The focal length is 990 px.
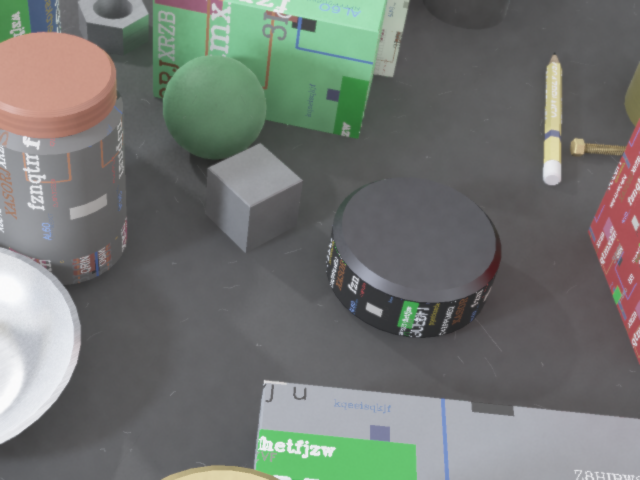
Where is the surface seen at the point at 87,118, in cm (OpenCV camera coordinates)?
(-9.7, -5.1, 41.2)

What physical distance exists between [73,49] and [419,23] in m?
0.307

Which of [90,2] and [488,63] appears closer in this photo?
[90,2]

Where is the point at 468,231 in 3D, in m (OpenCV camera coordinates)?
(0.074, -0.004, 0.490)

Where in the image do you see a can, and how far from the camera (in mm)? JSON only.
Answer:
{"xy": [412, 257], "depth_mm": 473}

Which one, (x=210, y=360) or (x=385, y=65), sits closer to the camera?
(x=210, y=360)

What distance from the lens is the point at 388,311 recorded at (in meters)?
0.469

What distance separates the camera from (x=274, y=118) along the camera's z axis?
0.582 meters

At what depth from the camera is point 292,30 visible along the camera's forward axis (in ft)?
1.758

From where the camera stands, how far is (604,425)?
0.415m

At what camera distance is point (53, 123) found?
0.404 meters

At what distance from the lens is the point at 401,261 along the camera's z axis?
47.1 centimetres

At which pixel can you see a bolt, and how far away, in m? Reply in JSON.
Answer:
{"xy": [594, 148], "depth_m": 0.593}

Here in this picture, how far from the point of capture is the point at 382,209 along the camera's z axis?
0.493 m

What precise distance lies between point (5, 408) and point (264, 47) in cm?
24.1

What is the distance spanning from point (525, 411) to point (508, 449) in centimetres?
2.1

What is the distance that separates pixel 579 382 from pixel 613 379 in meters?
0.018

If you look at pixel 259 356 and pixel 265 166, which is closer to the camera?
pixel 259 356

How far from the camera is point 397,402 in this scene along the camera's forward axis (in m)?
0.410
